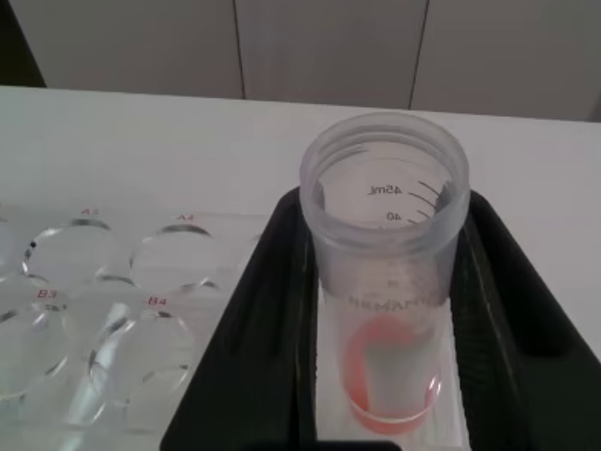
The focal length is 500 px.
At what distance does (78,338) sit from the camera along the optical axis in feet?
0.498

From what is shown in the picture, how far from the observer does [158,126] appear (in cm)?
32.2

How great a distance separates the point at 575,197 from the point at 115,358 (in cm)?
25.5

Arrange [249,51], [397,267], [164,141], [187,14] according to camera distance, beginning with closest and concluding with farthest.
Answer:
[397,267]
[164,141]
[187,14]
[249,51]

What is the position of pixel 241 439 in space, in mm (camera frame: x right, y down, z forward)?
(-8, 28, 65)

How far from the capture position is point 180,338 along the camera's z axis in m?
0.151

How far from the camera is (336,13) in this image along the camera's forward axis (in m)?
0.997

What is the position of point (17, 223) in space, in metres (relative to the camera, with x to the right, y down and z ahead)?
(-0.100, -0.001, 0.180)

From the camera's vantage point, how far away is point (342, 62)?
107.6cm

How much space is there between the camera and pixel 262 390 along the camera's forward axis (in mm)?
72

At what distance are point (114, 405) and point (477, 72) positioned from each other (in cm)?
99.6

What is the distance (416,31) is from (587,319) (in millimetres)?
901

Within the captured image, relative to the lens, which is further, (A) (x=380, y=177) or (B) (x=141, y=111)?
(B) (x=141, y=111)

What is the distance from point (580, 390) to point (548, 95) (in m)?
0.973

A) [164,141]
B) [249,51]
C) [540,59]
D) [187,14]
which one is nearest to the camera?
[164,141]

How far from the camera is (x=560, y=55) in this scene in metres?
0.841

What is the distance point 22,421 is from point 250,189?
0.165m

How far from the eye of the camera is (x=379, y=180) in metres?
0.115

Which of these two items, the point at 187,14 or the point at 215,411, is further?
the point at 187,14

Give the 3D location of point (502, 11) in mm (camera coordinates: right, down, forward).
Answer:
(367, -389, 872)

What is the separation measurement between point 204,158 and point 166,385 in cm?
18.1

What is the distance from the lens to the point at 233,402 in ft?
0.231

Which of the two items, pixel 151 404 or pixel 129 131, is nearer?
pixel 151 404
